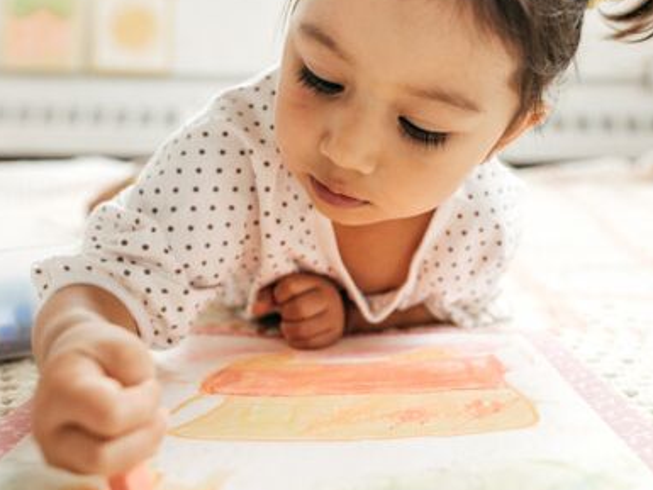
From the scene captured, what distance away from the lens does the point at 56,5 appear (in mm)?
2647

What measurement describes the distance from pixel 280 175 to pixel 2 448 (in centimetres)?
28

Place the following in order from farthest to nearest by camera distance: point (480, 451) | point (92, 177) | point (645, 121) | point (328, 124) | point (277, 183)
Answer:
point (645, 121), point (92, 177), point (277, 183), point (328, 124), point (480, 451)

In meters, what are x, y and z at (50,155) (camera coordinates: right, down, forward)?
(-0.86, -0.28, 2.70)

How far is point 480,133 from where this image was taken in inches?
21.4

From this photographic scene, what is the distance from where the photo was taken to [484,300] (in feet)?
2.47

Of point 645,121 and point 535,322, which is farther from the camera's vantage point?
point 645,121

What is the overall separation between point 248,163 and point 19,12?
7.53ft

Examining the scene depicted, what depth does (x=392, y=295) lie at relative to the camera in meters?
0.72

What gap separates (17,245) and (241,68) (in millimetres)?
2057

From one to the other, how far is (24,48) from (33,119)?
218mm

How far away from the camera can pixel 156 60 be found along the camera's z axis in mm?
2643

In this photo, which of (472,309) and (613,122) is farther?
(613,122)

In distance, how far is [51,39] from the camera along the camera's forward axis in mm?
2641

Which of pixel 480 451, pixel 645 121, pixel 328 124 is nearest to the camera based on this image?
pixel 480 451

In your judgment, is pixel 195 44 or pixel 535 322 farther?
pixel 195 44

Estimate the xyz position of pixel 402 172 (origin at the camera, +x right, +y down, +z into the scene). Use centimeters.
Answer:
(5, -5, 53)

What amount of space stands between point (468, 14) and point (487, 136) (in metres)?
0.09

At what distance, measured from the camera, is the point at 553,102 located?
2.10ft

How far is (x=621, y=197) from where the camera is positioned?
179 centimetres

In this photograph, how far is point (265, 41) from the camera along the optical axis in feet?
8.66

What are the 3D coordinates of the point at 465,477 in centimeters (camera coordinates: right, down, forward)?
(6, 11, 40)

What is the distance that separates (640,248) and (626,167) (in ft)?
3.30
